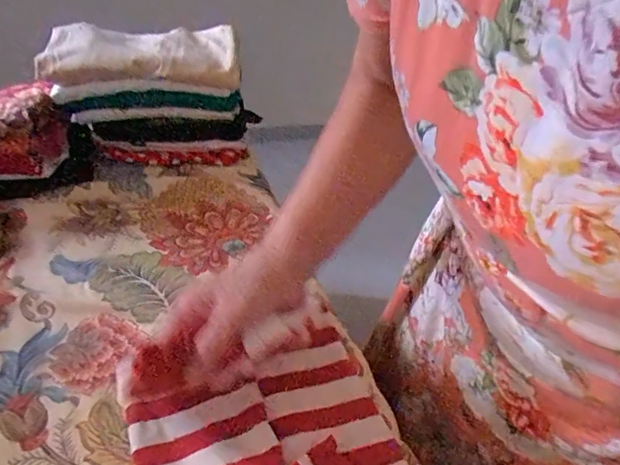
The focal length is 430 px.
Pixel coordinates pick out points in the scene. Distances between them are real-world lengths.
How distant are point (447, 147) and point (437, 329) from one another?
1.056ft

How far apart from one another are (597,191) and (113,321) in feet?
1.53

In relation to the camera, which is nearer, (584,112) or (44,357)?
(584,112)

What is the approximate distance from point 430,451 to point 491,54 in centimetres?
54.9

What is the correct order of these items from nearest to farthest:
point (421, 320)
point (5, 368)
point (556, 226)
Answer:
point (556, 226) < point (5, 368) < point (421, 320)

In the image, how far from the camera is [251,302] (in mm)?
364

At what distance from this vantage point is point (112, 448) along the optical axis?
388 millimetres

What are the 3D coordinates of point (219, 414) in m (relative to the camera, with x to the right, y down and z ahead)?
(-0.088, 0.175, 0.419)

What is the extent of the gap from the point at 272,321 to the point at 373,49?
258 mm

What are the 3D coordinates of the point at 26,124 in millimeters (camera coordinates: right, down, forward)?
(-346, -132, 528)

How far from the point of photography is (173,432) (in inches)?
15.81

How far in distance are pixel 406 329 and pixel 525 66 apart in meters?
0.44

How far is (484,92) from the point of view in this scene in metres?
0.21

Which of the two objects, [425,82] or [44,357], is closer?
[425,82]

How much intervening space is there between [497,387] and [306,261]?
0.825ft

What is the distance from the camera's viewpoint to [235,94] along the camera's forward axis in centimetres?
65.8

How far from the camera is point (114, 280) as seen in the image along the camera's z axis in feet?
1.71

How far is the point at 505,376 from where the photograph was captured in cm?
44.2

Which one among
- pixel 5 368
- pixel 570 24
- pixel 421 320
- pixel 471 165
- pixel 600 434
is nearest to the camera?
pixel 570 24

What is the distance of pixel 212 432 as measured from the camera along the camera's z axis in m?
0.41

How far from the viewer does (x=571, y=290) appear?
0.22m

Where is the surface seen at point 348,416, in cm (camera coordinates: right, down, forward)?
(3.8, 18.2, 43.0)

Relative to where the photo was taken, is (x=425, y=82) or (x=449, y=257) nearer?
(x=425, y=82)
